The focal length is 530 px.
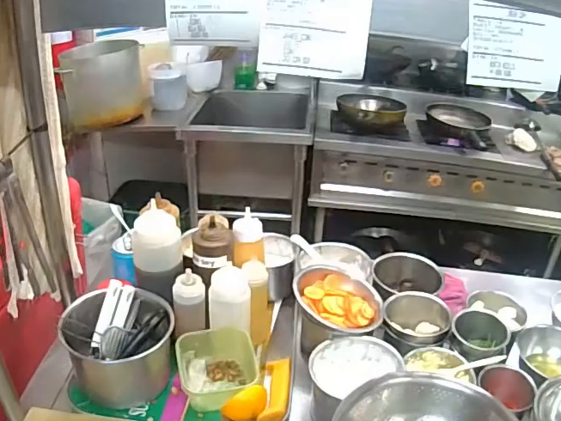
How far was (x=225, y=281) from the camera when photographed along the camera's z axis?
79.4cm

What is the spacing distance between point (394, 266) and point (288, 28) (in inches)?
27.89

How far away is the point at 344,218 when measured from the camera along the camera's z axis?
223.9 centimetres

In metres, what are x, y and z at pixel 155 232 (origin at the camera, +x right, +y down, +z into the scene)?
(-0.191, 0.033, 0.796)

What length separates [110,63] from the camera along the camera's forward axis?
1.781m

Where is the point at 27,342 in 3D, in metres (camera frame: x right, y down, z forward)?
(-0.481, 0.242, 0.902)

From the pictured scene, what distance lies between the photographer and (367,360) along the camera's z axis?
788mm

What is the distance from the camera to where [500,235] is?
2.260 m

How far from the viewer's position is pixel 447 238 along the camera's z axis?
2.409m

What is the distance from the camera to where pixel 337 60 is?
38.5cm

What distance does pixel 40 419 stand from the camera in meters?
0.669

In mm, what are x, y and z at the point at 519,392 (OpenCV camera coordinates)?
(392, 280, 756)

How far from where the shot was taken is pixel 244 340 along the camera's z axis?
79.4 centimetres
